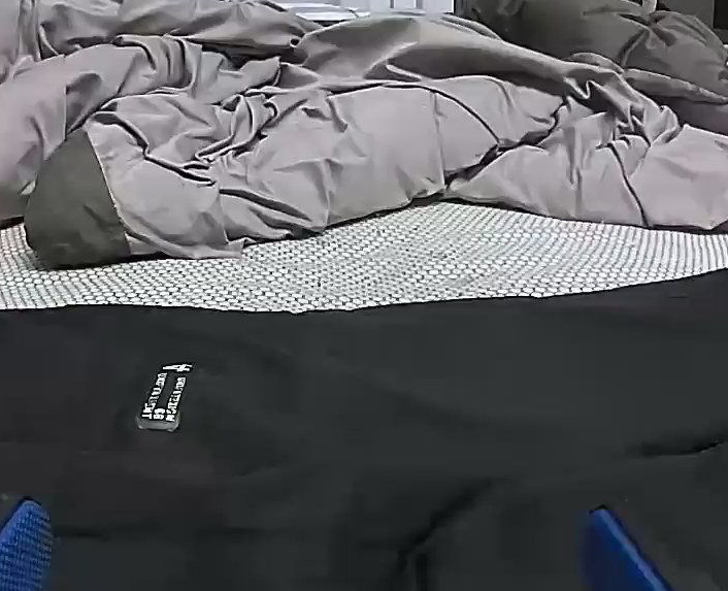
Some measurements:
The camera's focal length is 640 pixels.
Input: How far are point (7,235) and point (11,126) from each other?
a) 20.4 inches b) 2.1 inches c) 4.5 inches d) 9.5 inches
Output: c)
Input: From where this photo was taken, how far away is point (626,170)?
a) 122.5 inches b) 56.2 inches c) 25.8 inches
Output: c)
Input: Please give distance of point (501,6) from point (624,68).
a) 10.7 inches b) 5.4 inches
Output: a)
